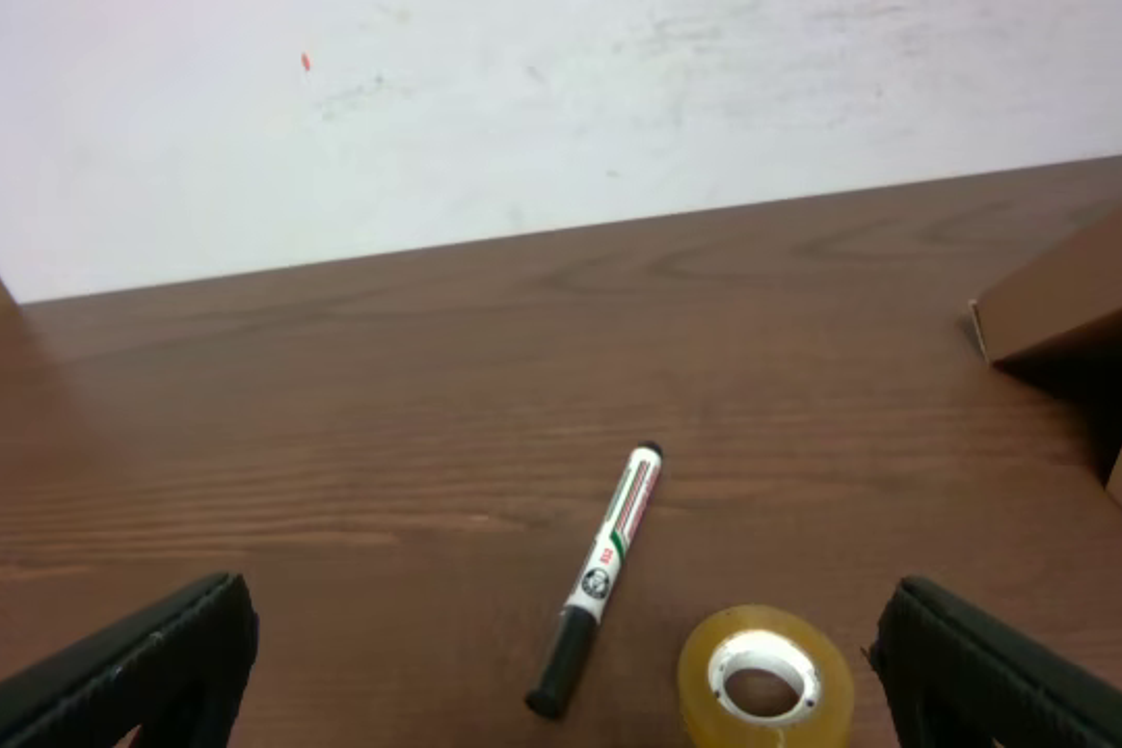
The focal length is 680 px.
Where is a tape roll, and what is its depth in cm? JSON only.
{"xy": [751, 636], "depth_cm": 23.2}
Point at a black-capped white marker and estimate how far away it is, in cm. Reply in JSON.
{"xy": [584, 605], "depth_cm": 26.0}
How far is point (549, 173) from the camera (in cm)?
57.5
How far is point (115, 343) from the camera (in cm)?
55.2
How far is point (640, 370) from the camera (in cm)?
40.8
